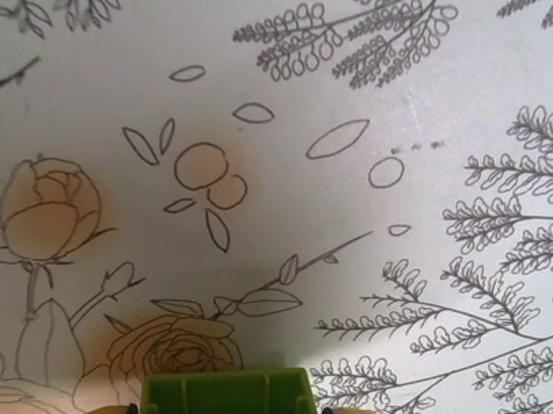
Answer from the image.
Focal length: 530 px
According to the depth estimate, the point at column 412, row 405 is 4.7 inches from the camera.
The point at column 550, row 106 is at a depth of 3.8 inches.
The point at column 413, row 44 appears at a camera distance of 3.4 inches.
